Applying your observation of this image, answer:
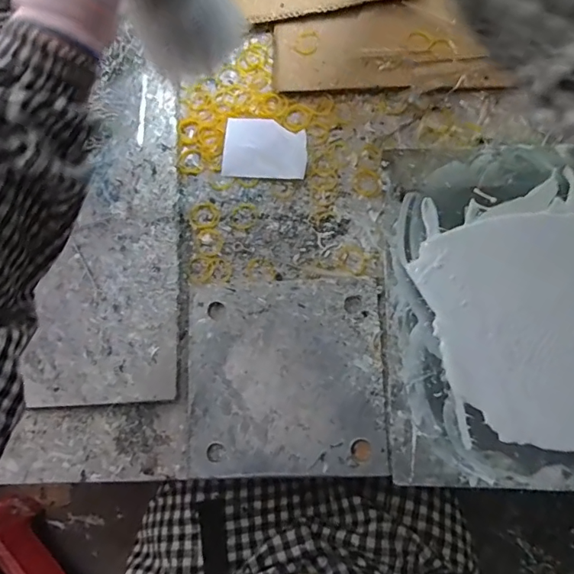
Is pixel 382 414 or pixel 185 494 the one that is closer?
pixel 382 414

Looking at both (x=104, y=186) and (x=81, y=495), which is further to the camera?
(x=81, y=495)

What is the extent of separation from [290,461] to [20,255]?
0.978 ft

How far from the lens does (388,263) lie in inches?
19.82

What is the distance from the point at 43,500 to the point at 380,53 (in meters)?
1.148

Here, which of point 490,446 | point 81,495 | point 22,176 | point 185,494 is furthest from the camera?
point 81,495

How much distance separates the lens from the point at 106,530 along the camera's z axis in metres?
1.100

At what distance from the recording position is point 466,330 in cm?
47.8

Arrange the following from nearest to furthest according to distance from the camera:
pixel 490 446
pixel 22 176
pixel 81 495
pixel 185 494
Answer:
pixel 22 176
pixel 490 446
pixel 185 494
pixel 81 495

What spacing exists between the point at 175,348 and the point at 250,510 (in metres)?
0.200

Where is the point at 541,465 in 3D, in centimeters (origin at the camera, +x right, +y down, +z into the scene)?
(23.7, 16.6, 45.3)

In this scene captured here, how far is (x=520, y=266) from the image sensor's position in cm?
47.6

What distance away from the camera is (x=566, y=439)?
45.4 centimetres

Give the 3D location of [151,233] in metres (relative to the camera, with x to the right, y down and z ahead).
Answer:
(-0.145, -0.058, 0.523)

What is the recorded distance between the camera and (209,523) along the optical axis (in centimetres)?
51.7

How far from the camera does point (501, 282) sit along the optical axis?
1.568 ft

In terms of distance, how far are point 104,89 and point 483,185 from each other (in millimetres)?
419

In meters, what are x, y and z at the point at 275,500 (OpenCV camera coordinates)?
(-0.013, 0.238, 0.544)

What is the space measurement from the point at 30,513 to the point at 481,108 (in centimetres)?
115.8

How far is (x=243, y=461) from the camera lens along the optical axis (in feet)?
1.529

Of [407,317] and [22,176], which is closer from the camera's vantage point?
[22,176]

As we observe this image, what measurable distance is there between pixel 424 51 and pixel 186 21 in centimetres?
28.6

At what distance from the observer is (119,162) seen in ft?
1.775
